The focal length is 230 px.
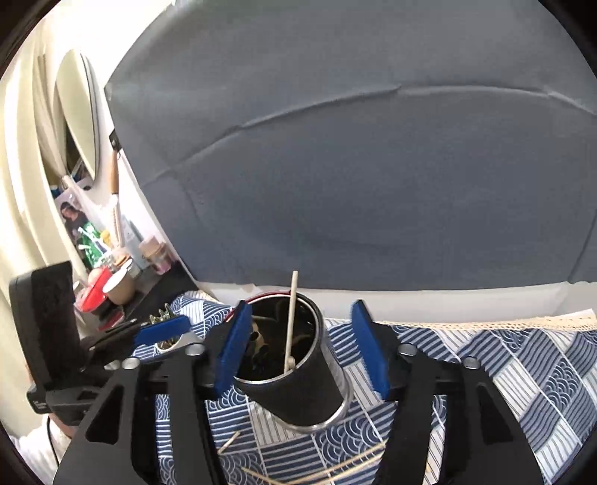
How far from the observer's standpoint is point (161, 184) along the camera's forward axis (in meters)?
0.423

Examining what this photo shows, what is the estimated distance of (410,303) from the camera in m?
0.348

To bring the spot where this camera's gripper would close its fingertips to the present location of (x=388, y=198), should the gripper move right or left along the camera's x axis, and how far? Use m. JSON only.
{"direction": "right", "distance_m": 0.115}

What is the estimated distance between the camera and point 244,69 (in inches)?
8.83

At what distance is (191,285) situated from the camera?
624 mm

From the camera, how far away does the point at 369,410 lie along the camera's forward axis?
225 millimetres

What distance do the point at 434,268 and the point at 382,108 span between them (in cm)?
23.9

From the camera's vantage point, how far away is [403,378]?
0.064 m

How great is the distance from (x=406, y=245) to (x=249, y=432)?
0.346 m

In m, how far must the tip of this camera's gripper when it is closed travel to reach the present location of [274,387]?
0.071

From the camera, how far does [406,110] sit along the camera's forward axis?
19.5 centimetres

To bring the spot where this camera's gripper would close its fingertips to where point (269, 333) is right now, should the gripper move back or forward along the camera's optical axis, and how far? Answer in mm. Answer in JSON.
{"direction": "forward", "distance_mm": 99}

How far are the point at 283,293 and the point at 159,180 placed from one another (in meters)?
0.392

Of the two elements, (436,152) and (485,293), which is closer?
(436,152)

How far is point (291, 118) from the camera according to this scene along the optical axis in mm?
250

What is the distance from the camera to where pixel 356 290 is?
39.7cm

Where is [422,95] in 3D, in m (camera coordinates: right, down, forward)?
(0.133, -0.163, 0.176)

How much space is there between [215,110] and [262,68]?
0.097m

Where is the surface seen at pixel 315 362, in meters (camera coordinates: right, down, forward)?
(0.014, 0.088, 0.162)

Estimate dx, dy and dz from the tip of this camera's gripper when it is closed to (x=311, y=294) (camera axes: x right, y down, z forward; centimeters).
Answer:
(2.7, 5.3, 31.5)

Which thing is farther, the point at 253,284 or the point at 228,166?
the point at 253,284

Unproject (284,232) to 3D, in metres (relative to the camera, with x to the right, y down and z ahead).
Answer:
(-0.021, -0.026, 0.373)

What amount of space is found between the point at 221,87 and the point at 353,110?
0.611 ft

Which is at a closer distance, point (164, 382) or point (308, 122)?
point (164, 382)

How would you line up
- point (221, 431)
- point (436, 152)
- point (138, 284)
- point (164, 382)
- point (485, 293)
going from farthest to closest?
point (138, 284) > point (485, 293) > point (221, 431) > point (436, 152) > point (164, 382)

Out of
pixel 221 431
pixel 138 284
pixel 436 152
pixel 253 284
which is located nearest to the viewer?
pixel 436 152

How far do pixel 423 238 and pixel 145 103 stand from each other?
21.25 inches
